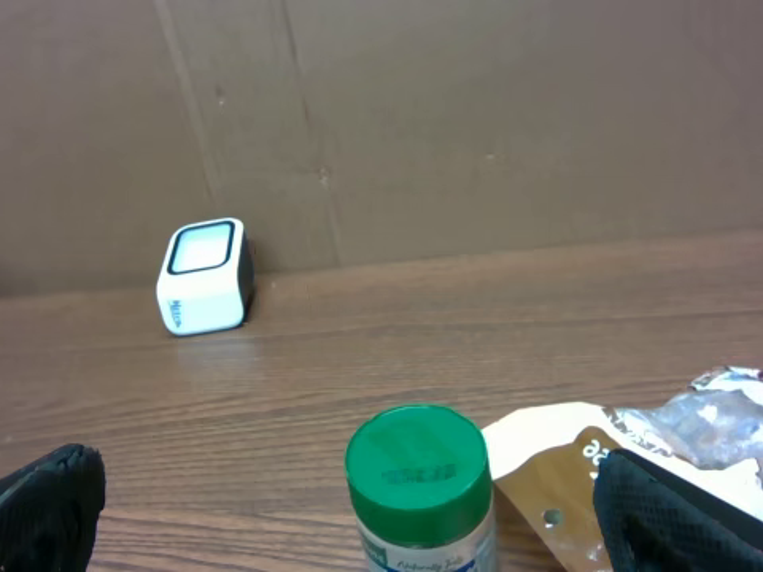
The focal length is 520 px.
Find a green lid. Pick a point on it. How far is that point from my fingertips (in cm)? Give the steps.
Where the fingertips would meet: pixel (350, 473), depth ≈ 9.5 cm
Green lid: pixel (417, 471), depth ≈ 22.3 cm
Ahead = object depth - fingertip depth = 22.3 - 9.5 = 12.8 cm
Right of the fingertips ≈ 2.9 cm
Down from the fingertips ≈ 4.6 cm
Total distance = √(ahead² + right² + down²) = √(12.8² + 2.9² + 4.6²) = 13.9 cm
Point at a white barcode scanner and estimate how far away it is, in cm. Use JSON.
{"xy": [205, 278], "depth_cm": 54.0}
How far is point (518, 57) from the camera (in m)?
0.510
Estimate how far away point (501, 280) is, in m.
0.542
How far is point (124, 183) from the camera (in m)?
0.669
